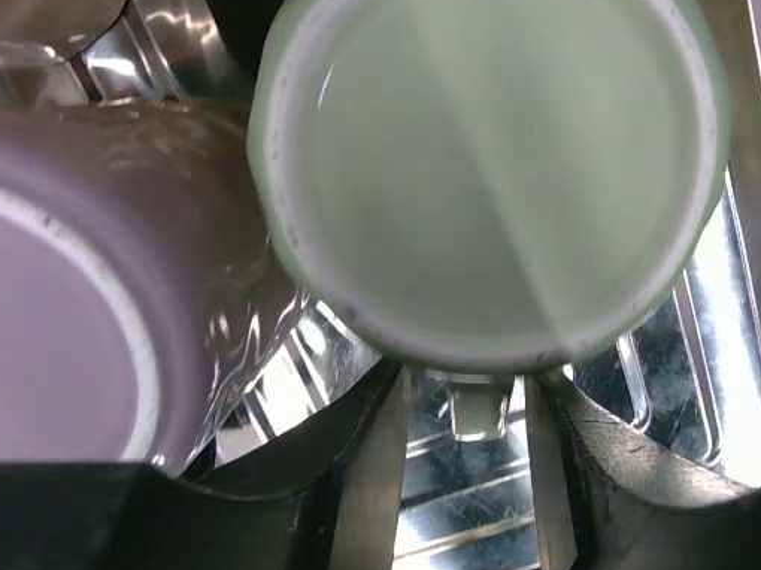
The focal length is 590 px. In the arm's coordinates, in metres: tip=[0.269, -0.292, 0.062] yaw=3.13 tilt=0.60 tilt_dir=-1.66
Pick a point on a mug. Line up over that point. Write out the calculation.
Mug: pixel (136, 299)
Spot straight below the gripper: (464, 366)
Offset right in the image: about -0.058 m
Offset up in the image: about 0.031 m
Image right, in the arm's axes = (cos(yaw), sin(yaw)) = (cos(3.13), sin(3.13)) = (-1.000, 0.012)
Image up, in the arm's axes = (-sin(yaw), cos(yaw)) = (-0.012, -1.000)
Move = offset right * image right + offset up * image up = -0.058 * (-1.000, 0.012) + 0.031 * (-0.012, -1.000) = (0.058, -0.032) m
New position = tip + move = (0.269, -0.292) + (0.058, -0.032) = (0.327, -0.324) m
Length of the move = sqrt(0.058^2 + (-0.032)^2) = 0.066 m
Lined up before moving (within 0.02 m)? 0.066 >= 0.02, so no
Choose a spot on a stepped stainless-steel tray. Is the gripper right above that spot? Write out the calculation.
Stepped stainless-steel tray: pixel (727, 376)
Spot straight below the gripper: (464, 366)
Offset right in the image: about 0.093 m
Offset up in the image: about -0.026 m
Image right, in the arm's axes = (cos(yaw), sin(yaw)) = (cos(3.13), sin(3.13)) = (-1.000, 0.012)
Image up, in the arm's axes = (-sin(yaw), cos(yaw)) = (-0.012, -1.000)
Move = offset right * image right + offset up * image up = 0.093 * (-1.000, 0.012) + (-0.026) * (-0.012, -1.000) = (-0.093, 0.027) m
New position = tip + move = (0.269, -0.292) + (-0.093, 0.027) = (0.176, -0.265) m
Length of the move = sqrt((-0.093)^2 + 0.027^2) = 0.097 m
Lined up (within 0.02 m)? 0.097 >= 0.02, so no
